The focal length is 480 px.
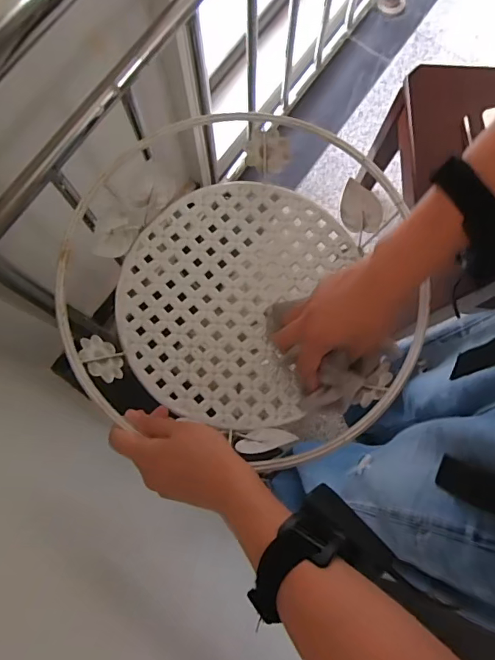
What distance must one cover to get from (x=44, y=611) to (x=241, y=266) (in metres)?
0.338

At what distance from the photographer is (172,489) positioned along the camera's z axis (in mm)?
372

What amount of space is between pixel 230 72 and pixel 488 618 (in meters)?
1.155

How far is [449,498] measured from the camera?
484 millimetres

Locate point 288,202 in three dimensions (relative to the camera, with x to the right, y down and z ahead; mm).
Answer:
(43, -134, 506)

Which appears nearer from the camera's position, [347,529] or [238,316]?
[347,529]

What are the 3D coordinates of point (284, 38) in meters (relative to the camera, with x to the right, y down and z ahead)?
(0.094, -0.744, 1.230)

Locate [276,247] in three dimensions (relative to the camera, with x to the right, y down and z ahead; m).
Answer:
(0.030, -0.086, 0.500)

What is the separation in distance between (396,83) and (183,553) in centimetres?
135.8

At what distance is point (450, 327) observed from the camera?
663mm

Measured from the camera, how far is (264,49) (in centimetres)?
121.1

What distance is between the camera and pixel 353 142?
1.322m

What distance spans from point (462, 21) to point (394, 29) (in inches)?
8.10

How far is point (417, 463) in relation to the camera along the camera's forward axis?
0.570 metres

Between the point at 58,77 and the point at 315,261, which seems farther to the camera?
the point at 58,77

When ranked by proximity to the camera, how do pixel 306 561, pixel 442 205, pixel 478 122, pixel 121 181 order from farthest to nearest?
pixel 478 122 → pixel 121 181 → pixel 442 205 → pixel 306 561

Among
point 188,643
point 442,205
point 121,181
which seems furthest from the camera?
point 121,181

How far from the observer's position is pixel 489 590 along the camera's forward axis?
420 mm

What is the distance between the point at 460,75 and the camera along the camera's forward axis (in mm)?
852

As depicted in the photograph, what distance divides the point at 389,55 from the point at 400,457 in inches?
49.62

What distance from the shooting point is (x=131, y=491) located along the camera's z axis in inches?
21.33

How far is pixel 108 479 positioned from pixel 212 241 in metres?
0.295
